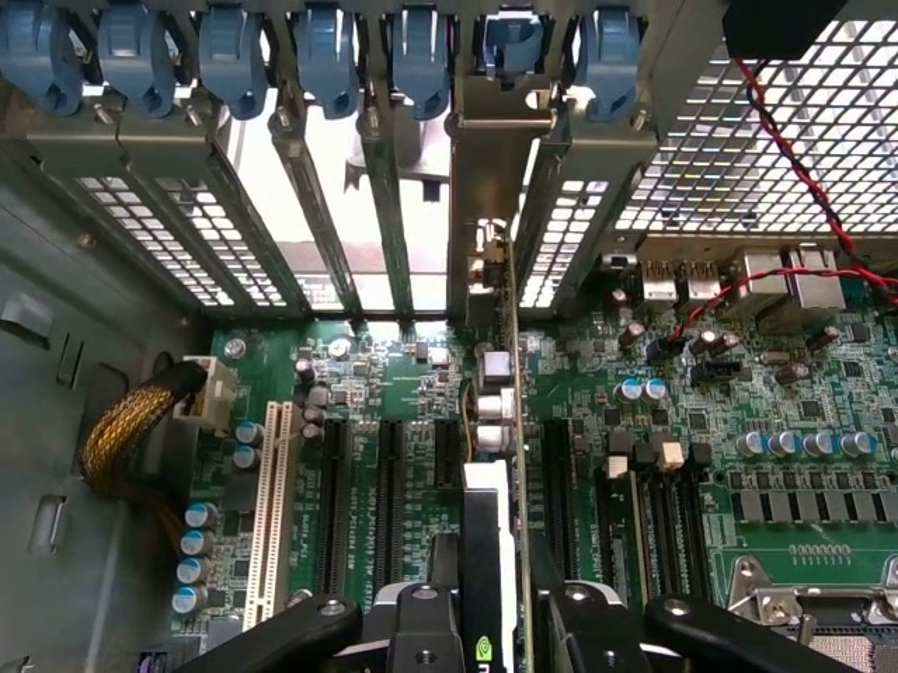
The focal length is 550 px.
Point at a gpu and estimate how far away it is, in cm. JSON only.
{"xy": [494, 422], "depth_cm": 14.1}
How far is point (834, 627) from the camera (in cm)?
18.9
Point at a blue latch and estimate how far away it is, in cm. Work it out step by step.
Pixel: (323, 58)
Opposite edges: (297, 64), (356, 59)
Span in pixels = √((356 - 297)² + (64 - 59)²) = 59 px
Real span ≈ 1.2 cm
Depth = focal length · real span / span in pixels = 550 · 1.2 / 59 = 11.2 cm
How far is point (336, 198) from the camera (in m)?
0.274
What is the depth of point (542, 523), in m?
0.200
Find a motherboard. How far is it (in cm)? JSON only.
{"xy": [785, 407], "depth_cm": 21.7}
